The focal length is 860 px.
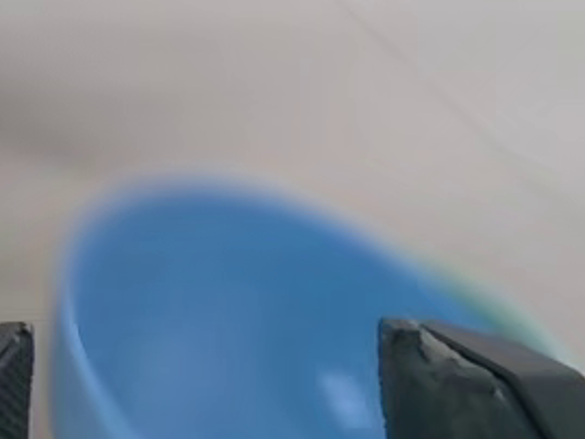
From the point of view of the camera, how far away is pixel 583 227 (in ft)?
1.375

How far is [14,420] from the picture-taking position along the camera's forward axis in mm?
83

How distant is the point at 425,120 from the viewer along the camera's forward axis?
18.80 inches

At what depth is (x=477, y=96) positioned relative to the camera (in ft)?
1.687
